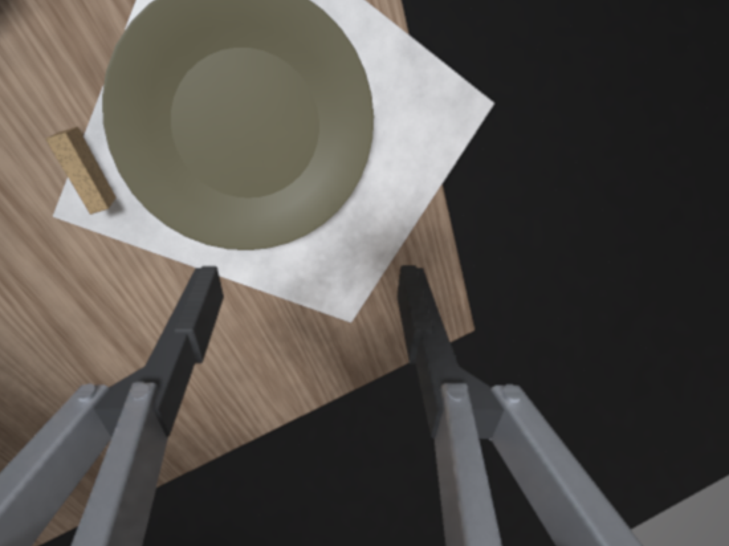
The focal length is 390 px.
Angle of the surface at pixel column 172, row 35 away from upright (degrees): 67
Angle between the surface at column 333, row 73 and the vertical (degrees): 67
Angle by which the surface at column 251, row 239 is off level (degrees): 23
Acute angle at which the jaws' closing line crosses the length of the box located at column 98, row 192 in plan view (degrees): 76
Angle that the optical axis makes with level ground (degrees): 54
